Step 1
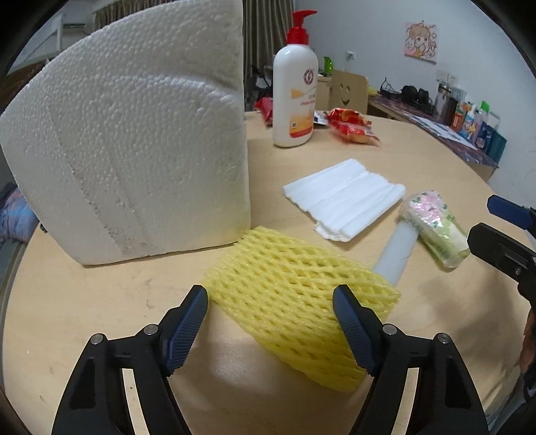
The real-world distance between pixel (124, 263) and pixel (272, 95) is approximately 2.843 m.
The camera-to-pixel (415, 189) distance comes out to 0.212 m.
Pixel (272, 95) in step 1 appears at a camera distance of 2.296 m.
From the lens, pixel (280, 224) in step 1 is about 0.166 m away.
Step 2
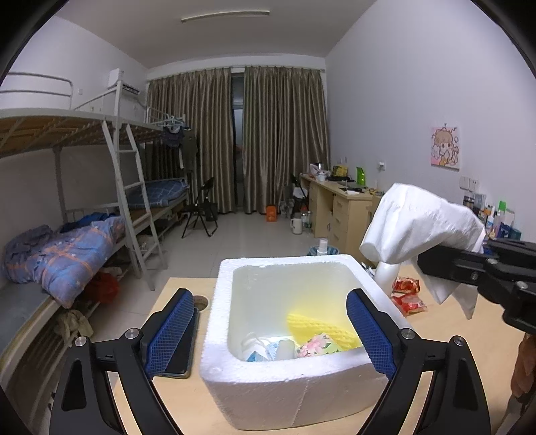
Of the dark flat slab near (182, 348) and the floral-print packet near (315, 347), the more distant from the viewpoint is the dark flat slab.
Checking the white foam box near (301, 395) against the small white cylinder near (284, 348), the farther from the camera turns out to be the small white cylinder.
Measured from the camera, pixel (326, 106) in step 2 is 3.094 m away.
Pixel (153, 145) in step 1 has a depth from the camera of 0.082 m.
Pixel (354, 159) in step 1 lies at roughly 0.248 m from the camera.
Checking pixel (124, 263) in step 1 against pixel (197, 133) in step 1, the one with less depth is pixel (197, 133) in step 1.
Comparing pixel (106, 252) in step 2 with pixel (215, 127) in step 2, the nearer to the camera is pixel (106, 252) in step 2.
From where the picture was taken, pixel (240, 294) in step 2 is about 0.238 m away.
